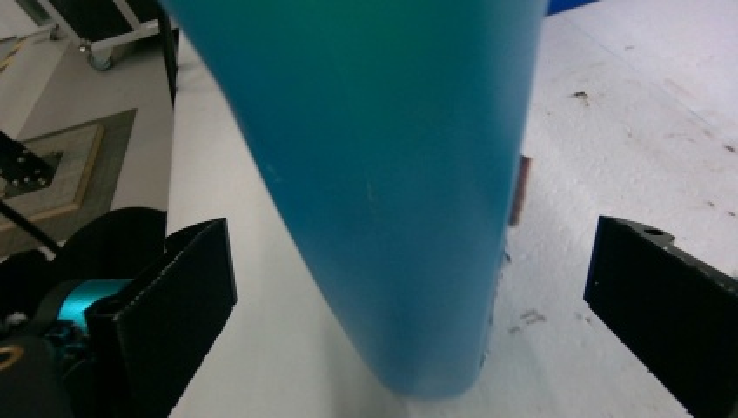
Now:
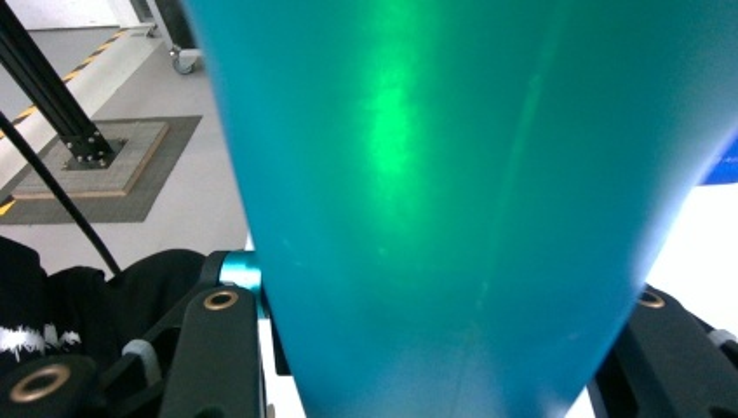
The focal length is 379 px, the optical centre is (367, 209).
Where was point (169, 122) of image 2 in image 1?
[103, 123]
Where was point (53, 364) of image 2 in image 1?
on the gripper
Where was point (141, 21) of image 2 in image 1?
[40, 25]
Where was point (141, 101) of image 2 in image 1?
[66, 109]
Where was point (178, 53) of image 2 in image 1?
[89, 47]
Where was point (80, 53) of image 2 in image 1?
out of view
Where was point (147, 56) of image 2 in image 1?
[57, 61]
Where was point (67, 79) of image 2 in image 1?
out of view
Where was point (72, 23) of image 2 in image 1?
out of view
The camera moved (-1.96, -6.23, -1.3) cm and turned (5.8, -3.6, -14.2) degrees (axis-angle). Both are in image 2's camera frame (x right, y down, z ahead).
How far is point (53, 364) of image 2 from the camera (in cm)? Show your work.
In image 1: it moves with the camera, so can't triangulate
Depth by eye: about 6.1 cm
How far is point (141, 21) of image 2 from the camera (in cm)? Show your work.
In image 1: (40, 25)
Lens distortion: small
With the camera's turn undone = (40, 25) rotated by (-5.8, 3.6, 14.2) degrees = (138, 13)
Shift in y = 13 - 21 = -8 px, too small to triangulate
Depth by eye: about 329.6 cm
